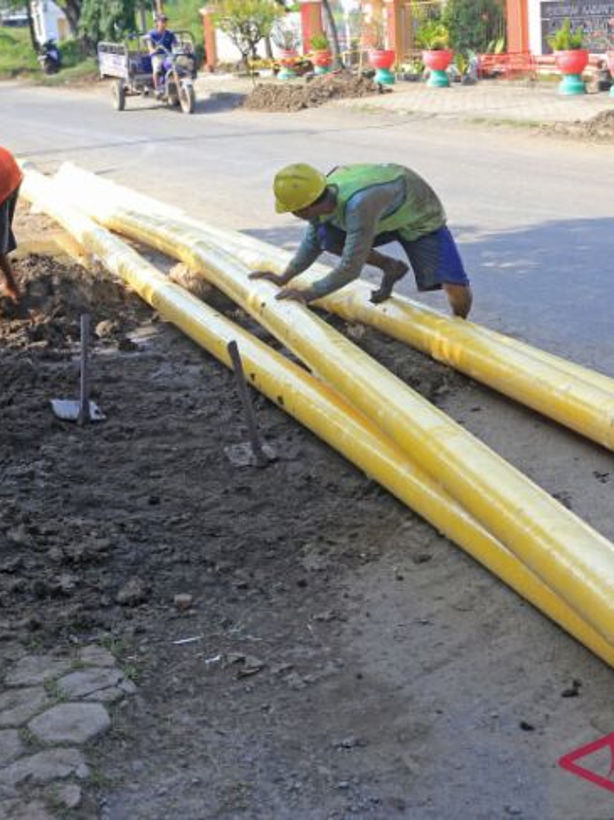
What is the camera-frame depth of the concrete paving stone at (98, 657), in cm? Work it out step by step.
Edges: (75, 655), (116, 658)
True size across the view ≈ 12.4 cm
Size in the image = √((116 − 75)² + (658 − 655)²) = 41 px
Focal length ≈ 1270 px
Distance = focal length × true size ÷ size in the image = 1270 × 12.4 ÷ 41 = 384.1 cm
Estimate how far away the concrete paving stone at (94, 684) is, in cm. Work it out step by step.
Edges: (56, 682), (122, 686)
True size across the view ≈ 19.6 cm
Size in the image = √((122 − 56)² + (686 − 682)²) = 66 px
Distance = focal length × true size ÷ size in the image = 1270 × 19.6 ÷ 66 = 377.2 cm
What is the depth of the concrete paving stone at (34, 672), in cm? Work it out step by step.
Edges: (7, 672), (71, 667)
True size across the view ≈ 19.5 cm
Size in the image = √((71 − 7)² + (672 − 667)²) = 64 px
Distance = focal length × true size ÷ size in the image = 1270 × 19.5 ÷ 64 = 387.0 cm
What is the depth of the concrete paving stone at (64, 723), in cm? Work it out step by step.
Edges: (26, 725), (110, 720)
True size across the view ≈ 23.2 cm
Size in the image = √((110 − 26)² + (725 − 720)²) = 84 px
Distance = focal length × true size ÷ size in the image = 1270 × 23.2 ÷ 84 = 350.8 cm
